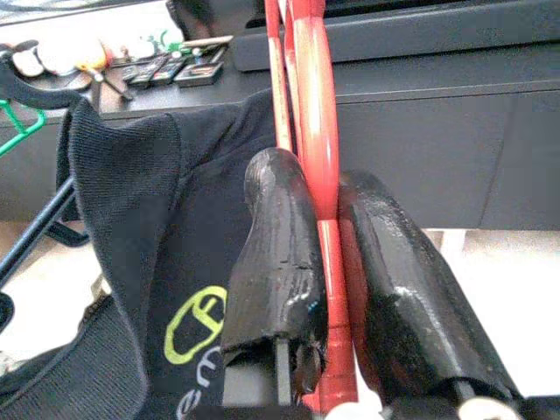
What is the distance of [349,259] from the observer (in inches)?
2.83

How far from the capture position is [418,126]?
62.3cm

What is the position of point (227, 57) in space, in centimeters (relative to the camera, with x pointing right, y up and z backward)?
(-13.4, 37.4, -88.2)

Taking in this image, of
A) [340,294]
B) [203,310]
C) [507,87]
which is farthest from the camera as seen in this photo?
[507,87]

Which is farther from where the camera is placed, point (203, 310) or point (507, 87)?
point (507, 87)

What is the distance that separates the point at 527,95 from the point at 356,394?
2.131 ft

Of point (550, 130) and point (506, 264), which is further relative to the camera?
point (506, 264)

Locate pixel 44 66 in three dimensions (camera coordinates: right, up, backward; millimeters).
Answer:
(-688, 405, -1020)

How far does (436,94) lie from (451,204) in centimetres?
24.4

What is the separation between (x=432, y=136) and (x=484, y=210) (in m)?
0.212

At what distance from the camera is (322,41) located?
8.6 centimetres

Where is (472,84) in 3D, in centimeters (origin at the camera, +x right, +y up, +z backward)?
(31.2, 19.8, -57.0)

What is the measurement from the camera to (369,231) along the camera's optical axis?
0.216ft

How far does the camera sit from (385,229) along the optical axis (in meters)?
0.065

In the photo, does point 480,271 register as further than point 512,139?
Yes

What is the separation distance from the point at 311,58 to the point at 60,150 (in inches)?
4.54

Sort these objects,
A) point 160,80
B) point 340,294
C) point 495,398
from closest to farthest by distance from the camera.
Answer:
1. point 495,398
2. point 340,294
3. point 160,80

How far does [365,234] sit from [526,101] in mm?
647

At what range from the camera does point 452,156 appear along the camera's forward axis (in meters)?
0.649

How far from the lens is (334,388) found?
76 mm

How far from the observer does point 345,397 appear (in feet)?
0.245

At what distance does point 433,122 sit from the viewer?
61.4 centimetres

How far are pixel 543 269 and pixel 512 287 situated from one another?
0.110 m
